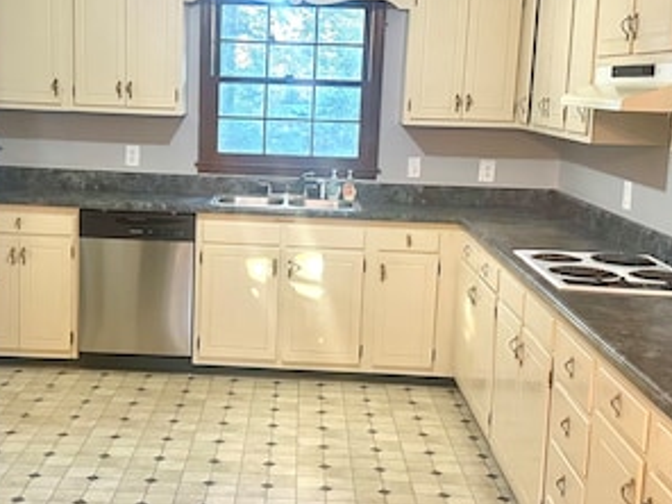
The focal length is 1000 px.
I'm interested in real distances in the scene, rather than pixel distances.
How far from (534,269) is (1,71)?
305cm

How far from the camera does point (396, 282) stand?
17.0 feet

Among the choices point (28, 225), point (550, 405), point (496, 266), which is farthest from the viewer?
point (28, 225)

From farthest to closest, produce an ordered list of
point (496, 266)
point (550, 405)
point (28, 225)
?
point (28, 225)
point (496, 266)
point (550, 405)

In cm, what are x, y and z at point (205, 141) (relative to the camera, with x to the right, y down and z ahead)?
(-74, -62, 561)

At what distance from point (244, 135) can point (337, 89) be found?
1.91 feet

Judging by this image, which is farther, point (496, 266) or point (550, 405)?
point (496, 266)

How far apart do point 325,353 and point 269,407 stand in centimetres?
53

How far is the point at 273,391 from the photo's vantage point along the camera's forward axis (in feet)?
16.8

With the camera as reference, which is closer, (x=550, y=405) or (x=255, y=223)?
(x=550, y=405)

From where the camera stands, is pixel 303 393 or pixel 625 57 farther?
pixel 303 393

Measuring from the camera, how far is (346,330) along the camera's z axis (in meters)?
5.22

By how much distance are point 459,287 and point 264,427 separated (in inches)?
49.2

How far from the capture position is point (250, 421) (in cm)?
463

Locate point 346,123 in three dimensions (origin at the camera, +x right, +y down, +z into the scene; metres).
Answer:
(0.05, -0.72, 5.66)

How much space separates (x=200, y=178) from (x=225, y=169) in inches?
5.9

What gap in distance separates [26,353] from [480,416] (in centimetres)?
238

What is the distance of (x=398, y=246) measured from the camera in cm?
513

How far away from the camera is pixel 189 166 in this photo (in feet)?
18.4

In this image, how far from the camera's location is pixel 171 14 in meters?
5.19

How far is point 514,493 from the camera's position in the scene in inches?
151

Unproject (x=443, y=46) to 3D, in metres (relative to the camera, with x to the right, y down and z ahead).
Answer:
(0.56, -1.08, 5.33)

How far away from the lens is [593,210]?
4.90m
